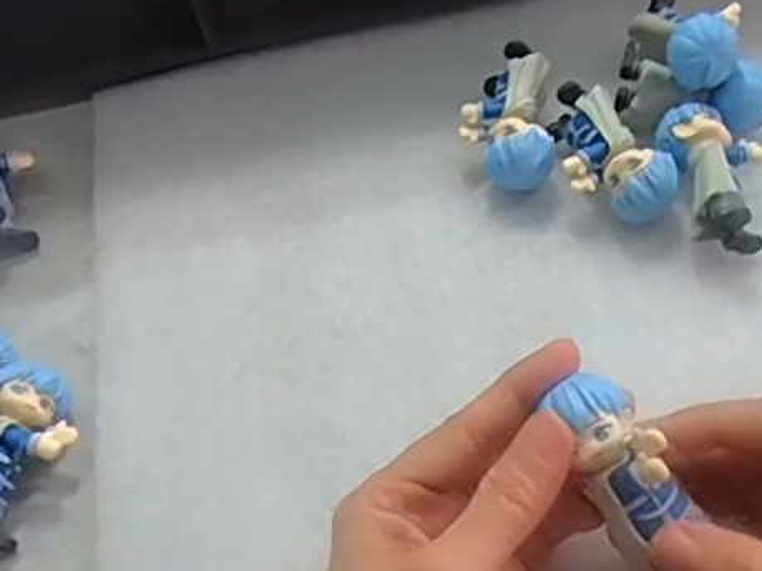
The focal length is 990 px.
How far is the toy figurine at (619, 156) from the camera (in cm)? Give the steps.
Endpoints: (556, 92), (670, 207)
Real size ≈ 6.3 cm
Size in the image = √((670 - 556)² + (207 - 92)²) = 162 px
Depth = focal length × real size / size in the image = 990 × 6.3 / 162 = 38.5 cm
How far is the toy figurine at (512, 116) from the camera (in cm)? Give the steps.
Endpoints: (511, 40), (524, 193)
Real size ≈ 6.2 cm
Size in the image = √((524 - 511)² + (193 - 40)²) = 154 px
Depth = focal length × real size / size in the image = 990 × 6.2 / 154 = 39.9 cm
